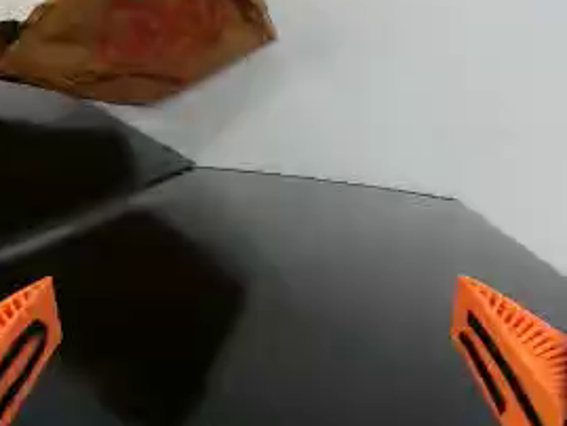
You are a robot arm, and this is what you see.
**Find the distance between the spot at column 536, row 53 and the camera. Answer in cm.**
It's roughly 84.7 cm from the lens.

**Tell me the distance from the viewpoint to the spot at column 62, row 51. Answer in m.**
Looks like 0.660 m.

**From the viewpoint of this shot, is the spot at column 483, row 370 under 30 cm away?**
yes

